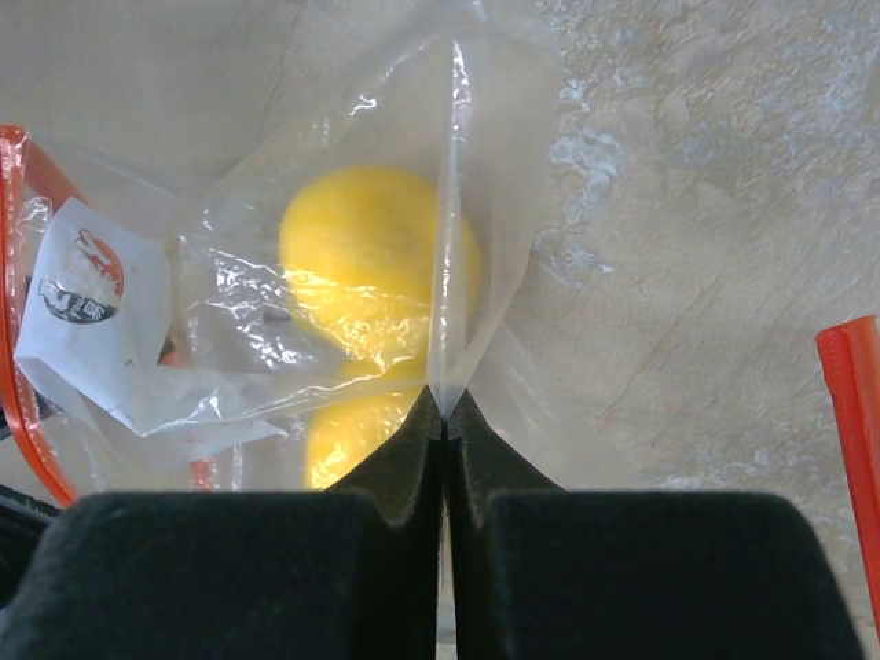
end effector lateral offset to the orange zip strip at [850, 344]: 85 millimeters right
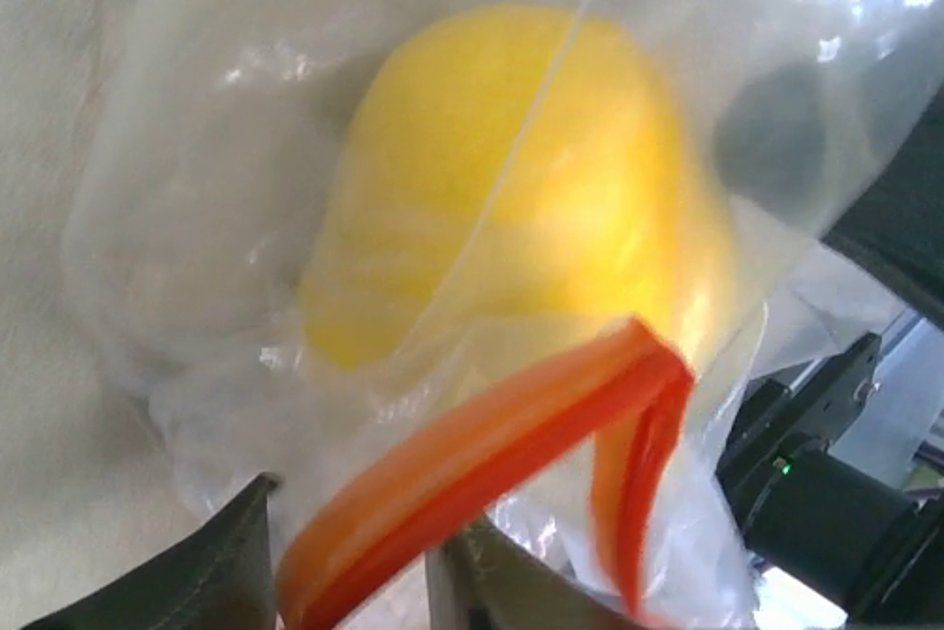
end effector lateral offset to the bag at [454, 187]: 17 millimeters right
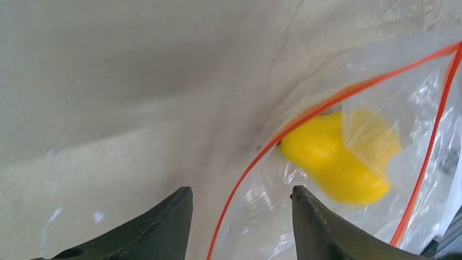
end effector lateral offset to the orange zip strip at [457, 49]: 233 millimeters right
